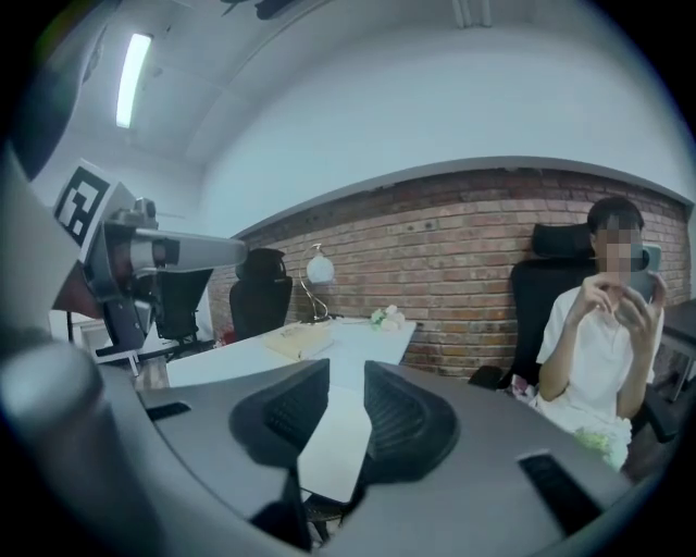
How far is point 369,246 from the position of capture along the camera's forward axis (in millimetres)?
866

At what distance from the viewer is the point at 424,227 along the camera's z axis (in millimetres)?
725

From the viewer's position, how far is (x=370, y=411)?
0.317ft

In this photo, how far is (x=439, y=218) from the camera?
27.06 inches

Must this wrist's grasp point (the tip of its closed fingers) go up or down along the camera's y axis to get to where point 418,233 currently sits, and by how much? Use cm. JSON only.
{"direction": "up", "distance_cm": 27.4}

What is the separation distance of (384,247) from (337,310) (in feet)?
1.512

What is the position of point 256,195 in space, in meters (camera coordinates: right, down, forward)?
(-0.754, -0.678, 1.136)

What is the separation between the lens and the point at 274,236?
1241 millimetres

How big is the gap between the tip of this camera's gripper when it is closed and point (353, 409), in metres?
0.248

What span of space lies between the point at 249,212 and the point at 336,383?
1.407 m

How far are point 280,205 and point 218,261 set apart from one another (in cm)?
105.2

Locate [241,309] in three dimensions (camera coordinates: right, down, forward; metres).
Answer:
(-0.463, 0.131, 0.627)

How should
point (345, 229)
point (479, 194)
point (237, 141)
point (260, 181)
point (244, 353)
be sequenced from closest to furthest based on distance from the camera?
point (244, 353) → point (479, 194) → point (345, 229) → point (260, 181) → point (237, 141)

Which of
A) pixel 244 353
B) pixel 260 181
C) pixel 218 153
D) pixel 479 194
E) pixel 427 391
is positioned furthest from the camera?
pixel 218 153

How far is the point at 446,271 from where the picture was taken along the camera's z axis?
690 mm

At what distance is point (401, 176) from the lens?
67.7 cm

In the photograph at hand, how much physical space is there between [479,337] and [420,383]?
2.688 feet

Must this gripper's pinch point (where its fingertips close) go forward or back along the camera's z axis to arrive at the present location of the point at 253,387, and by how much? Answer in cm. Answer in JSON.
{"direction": "back", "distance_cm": 4.9}

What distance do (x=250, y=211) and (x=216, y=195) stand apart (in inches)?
42.51

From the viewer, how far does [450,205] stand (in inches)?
25.90

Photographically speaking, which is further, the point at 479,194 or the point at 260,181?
the point at 260,181

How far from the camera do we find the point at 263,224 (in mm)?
1193

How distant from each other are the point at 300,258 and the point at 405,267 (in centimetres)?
70.0

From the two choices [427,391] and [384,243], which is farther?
[384,243]

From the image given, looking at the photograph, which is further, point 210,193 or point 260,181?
point 210,193

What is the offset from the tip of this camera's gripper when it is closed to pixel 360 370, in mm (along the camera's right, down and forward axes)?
(36, 187, 291)

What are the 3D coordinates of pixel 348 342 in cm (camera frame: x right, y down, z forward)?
(-0.3, 23.6, 58.9)
